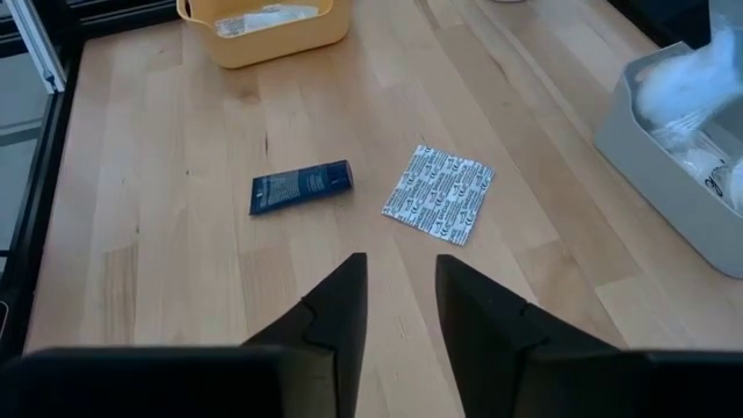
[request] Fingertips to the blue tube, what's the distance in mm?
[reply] 272
